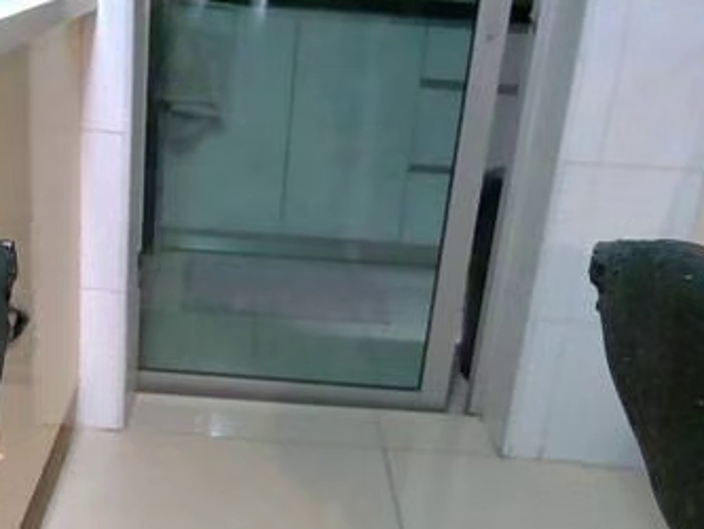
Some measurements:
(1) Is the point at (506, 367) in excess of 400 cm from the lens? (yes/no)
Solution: no
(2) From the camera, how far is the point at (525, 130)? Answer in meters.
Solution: 1.384 m
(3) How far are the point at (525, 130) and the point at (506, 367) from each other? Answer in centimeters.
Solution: 38.8 cm
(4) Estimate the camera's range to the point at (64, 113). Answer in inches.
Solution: 42.2 in
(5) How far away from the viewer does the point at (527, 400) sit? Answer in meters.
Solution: 1.444 m
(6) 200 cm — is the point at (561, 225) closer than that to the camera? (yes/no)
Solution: yes
